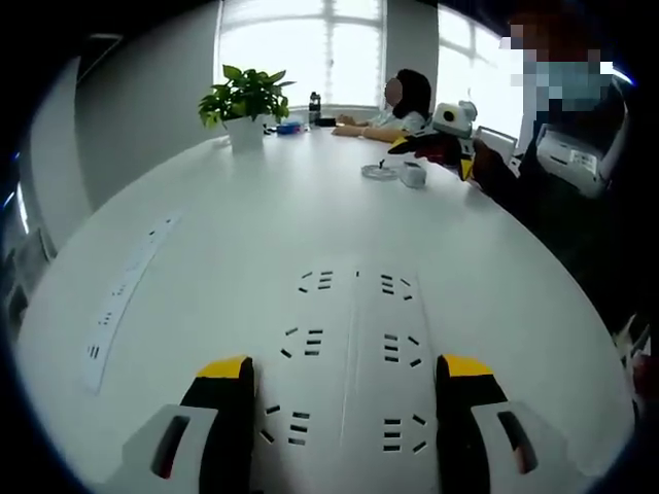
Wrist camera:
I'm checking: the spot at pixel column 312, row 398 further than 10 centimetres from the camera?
No
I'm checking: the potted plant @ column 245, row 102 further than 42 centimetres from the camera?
Yes
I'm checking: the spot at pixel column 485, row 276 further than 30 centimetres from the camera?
No
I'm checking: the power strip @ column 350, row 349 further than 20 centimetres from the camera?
No
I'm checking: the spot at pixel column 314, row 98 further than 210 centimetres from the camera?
No
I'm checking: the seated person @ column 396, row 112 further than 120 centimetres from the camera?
No
